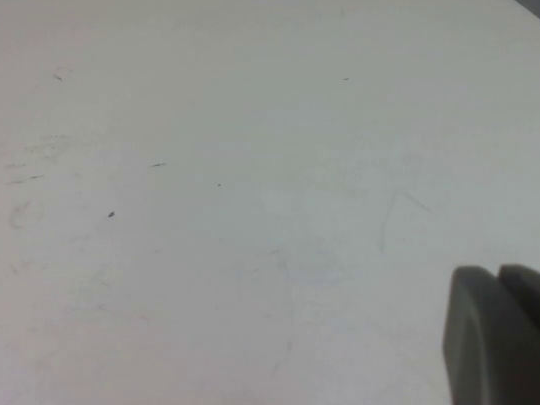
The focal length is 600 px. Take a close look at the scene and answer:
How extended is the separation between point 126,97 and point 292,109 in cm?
13.5

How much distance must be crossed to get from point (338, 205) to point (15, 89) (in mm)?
306

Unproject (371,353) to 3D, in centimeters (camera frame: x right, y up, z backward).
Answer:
(4.6, -6.9, -27.9)

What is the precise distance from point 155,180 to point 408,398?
0.212m

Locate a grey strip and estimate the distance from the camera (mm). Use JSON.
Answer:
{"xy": [532, 1], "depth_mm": 506}

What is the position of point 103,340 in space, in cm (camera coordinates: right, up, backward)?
(-8.3, -6.9, -30.4)

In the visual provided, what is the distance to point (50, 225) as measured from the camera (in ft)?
1.223

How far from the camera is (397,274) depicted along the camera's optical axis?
0.312 m

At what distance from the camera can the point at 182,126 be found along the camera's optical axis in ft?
1.431

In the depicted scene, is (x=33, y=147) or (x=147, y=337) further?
(x=33, y=147)

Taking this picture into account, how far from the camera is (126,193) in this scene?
38.7 centimetres

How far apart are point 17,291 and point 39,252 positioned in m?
0.029

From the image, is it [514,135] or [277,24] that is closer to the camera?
[514,135]

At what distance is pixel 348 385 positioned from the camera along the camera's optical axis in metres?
0.269

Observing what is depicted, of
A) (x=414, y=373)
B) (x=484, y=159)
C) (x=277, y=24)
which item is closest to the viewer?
(x=414, y=373)

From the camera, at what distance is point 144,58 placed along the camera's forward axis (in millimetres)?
517

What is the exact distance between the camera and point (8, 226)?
377 mm

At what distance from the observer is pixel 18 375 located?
29.5cm
